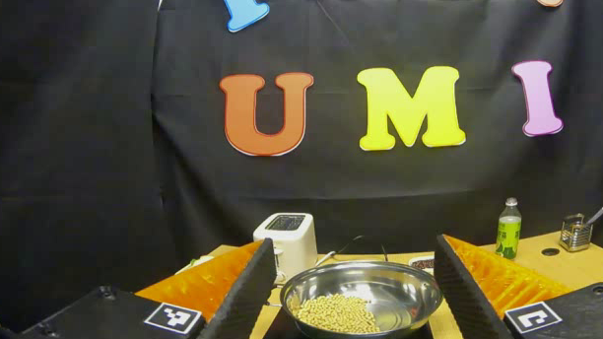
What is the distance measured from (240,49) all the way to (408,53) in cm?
57.6

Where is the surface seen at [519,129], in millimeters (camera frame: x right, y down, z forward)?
(717, -120, 856)

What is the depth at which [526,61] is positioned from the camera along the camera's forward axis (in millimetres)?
818

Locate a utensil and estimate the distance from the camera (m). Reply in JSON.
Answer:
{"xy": [574, 232], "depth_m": 0.605}

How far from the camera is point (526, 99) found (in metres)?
0.836

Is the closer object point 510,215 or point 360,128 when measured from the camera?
point 510,215

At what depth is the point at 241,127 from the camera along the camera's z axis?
102.6 centimetres

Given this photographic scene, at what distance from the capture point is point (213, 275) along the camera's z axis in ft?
0.402

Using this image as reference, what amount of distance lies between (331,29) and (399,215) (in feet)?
2.422

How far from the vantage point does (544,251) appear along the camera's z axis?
69.3 centimetres

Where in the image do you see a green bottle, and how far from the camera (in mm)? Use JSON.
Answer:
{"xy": [509, 230], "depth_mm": 654}

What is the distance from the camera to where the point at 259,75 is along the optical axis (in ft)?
3.300

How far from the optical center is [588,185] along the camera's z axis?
798 mm

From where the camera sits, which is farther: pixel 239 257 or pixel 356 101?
pixel 356 101

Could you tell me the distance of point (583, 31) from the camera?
71.8 centimetres

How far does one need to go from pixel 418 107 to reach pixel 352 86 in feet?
0.753

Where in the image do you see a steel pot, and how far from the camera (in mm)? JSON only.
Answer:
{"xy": [362, 299], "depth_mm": 534}

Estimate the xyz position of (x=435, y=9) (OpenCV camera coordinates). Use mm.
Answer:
(449, -617, 876)

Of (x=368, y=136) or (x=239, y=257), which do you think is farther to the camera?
(x=368, y=136)

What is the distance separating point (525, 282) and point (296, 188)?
943 mm

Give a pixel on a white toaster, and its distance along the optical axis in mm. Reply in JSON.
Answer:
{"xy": [288, 239], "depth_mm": 702}
